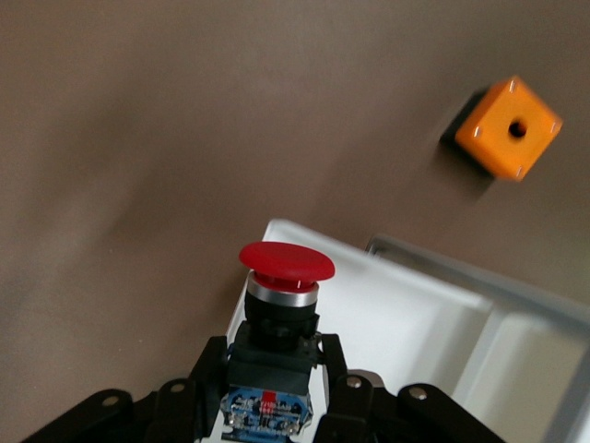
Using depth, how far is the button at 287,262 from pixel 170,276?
Around 30.1 cm, point to point.
